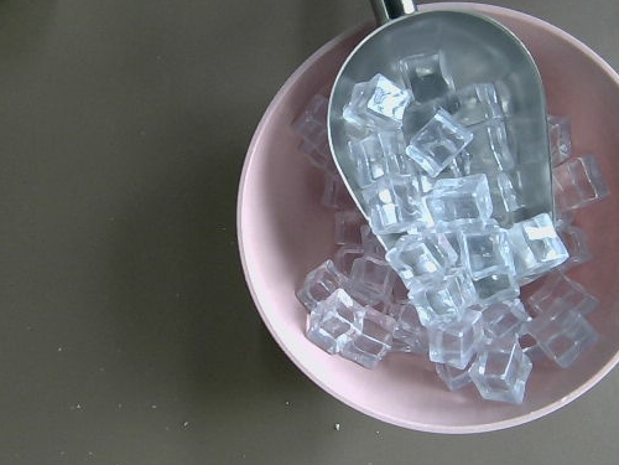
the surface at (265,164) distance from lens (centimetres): 28.7
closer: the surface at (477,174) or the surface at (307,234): surface at (477,174)
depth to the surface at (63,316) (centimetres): 38.5
